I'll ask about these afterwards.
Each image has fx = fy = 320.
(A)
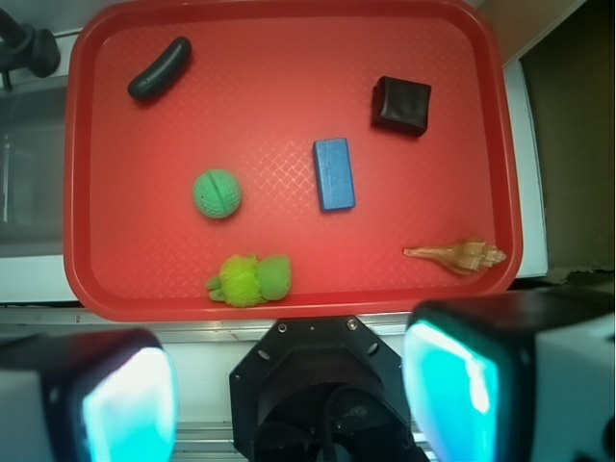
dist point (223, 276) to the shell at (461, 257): 0.204 m
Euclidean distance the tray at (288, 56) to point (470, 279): 0.270 m
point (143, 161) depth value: 0.287 m
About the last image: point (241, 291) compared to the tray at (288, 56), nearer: point (241, 291)
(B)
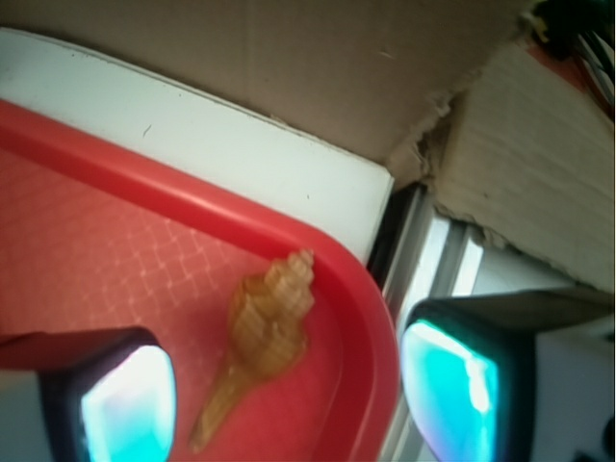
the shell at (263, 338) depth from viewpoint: 0.109 m
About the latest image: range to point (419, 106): 0.106 m
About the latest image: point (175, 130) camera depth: 0.136 m
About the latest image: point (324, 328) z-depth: 0.131 m
